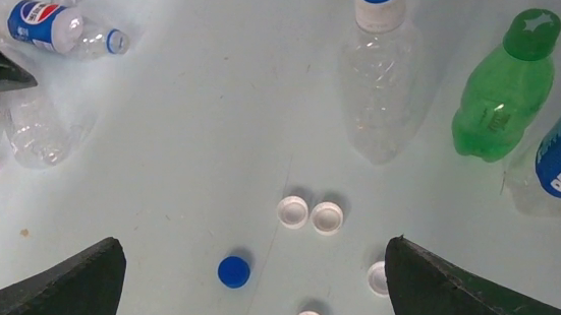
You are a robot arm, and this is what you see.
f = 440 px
<question>For a two-finger grasp, how wide is the bottle @ <510, 80>?</question>
<answer>5.5 cm</answer>
<question>Which is at a greater distance from the camera, the bottle @ <510, 80> or the blue cap @ <234, 270>?</question>
<answer>the blue cap</answer>
